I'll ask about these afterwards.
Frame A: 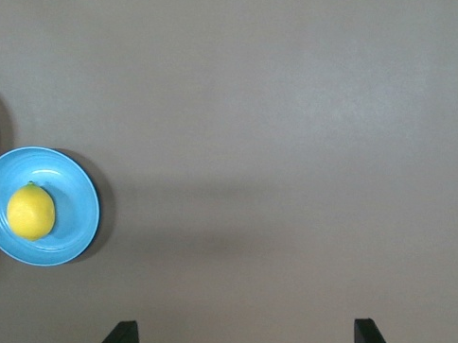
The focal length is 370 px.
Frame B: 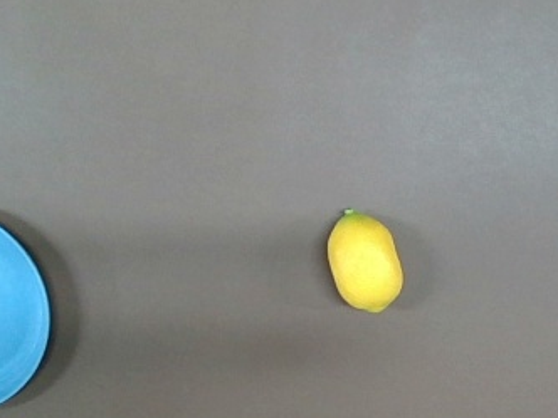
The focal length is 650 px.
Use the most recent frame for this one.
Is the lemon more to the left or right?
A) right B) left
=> A) right
